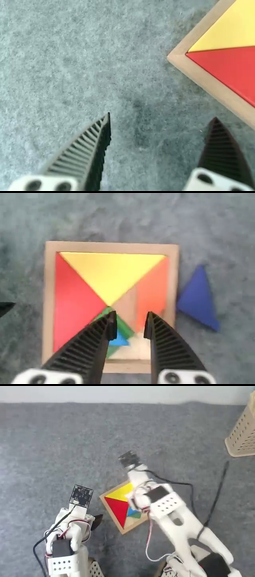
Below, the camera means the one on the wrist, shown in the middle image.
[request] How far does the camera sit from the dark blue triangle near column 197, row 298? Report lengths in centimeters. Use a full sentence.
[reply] The dark blue triangle near column 197, row 298 has a depth from the camera of 16.6 cm.
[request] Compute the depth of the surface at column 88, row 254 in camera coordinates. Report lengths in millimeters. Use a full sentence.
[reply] The surface at column 88, row 254 appears at a camera distance of 168 mm.
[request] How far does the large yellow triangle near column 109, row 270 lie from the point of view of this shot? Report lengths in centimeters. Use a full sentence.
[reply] The estimated depth of the large yellow triangle near column 109, row 270 from the camera is 16.8 cm.
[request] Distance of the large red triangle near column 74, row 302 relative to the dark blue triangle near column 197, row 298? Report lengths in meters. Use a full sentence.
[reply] The Euclidean distance from the dark blue triangle near column 197, row 298 to the large red triangle near column 74, row 302 measures 0.114 m.
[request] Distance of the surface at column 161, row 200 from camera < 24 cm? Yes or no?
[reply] yes
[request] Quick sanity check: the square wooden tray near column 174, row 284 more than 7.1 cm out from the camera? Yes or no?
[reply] yes
